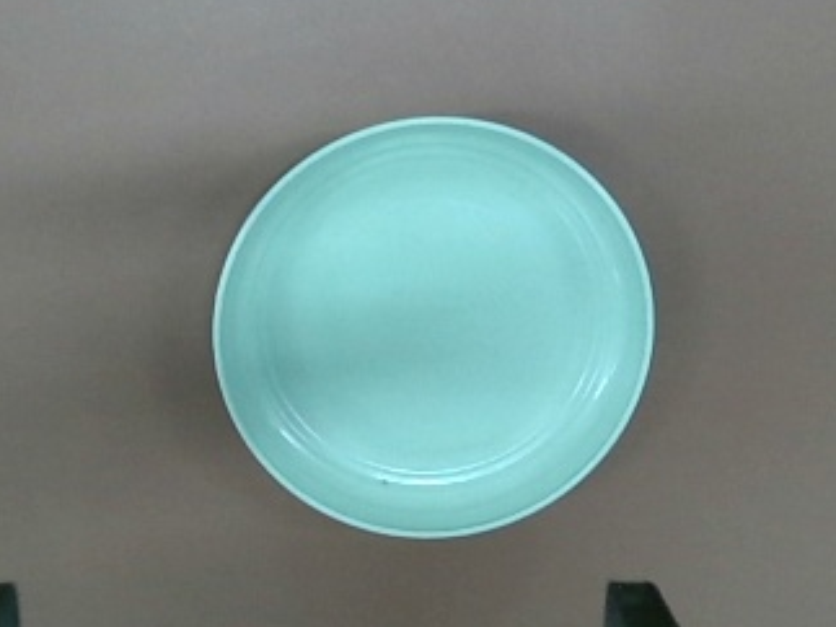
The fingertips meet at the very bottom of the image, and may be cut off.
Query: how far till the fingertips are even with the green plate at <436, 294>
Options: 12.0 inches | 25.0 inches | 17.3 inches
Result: 12.0 inches
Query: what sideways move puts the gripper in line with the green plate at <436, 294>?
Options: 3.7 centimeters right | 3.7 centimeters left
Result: 3.7 centimeters right
